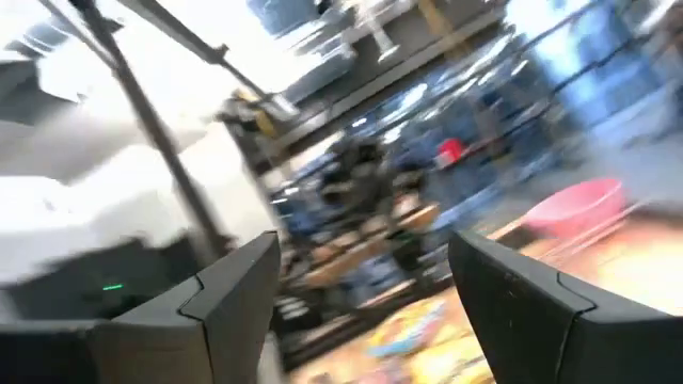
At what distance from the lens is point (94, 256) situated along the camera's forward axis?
2.846 meters

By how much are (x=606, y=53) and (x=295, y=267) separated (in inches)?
175.39

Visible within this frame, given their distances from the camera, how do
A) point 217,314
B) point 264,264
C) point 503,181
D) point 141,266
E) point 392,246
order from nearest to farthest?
point 217,314
point 264,264
point 392,246
point 141,266
point 503,181

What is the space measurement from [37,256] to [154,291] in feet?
3.058

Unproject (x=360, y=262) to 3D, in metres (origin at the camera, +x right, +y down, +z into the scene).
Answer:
(0.111, 0.382, 1.859)

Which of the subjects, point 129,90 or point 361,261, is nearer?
point 129,90

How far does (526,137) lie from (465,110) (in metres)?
0.842

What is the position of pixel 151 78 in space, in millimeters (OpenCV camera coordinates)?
(-1802, -1083, 3290)

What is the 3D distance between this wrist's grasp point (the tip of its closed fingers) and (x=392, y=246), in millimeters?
638

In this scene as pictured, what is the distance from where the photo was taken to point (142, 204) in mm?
3486

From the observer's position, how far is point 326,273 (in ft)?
6.162

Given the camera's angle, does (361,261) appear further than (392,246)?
Yes

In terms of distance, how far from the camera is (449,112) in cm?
452.6

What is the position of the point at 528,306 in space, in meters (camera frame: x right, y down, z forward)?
(0.041, 0.025, 0.074)

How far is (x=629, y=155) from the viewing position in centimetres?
349.0

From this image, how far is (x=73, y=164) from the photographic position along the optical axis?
10.767 ft

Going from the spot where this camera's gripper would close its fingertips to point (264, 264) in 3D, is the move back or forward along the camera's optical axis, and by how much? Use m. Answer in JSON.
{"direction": "back", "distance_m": 0.023}

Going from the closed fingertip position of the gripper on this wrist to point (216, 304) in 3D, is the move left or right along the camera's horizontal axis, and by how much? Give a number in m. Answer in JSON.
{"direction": "left", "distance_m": 0.033}

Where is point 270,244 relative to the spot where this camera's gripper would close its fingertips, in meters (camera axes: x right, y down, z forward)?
(-0.029, -0.004, -0.014)

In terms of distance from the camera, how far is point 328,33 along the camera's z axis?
4110 millimetres

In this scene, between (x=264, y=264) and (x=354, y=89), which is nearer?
(x=264, y=264)

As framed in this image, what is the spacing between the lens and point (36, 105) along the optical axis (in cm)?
291.1

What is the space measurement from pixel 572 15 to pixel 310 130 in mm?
3455

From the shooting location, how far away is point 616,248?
20.93 inches

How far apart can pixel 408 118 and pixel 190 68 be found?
2660 mm

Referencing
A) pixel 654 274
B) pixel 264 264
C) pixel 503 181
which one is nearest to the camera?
pixel 264 264

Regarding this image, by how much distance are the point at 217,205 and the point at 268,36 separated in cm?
190.6
